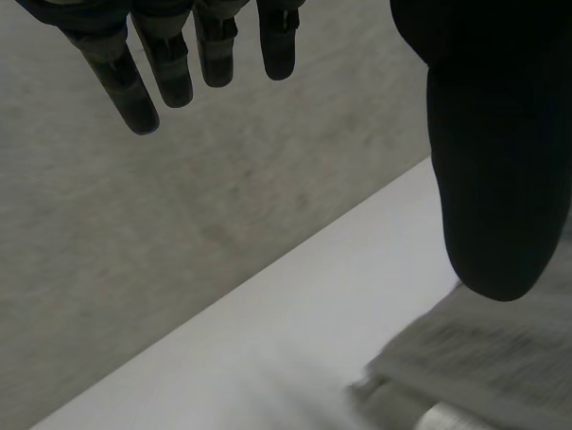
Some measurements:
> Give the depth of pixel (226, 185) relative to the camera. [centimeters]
66.4
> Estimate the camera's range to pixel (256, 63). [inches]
27.2
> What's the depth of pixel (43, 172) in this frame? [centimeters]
54.6
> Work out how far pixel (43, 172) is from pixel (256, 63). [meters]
0.398
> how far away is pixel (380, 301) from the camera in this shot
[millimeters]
389
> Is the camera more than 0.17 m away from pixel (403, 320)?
Yes
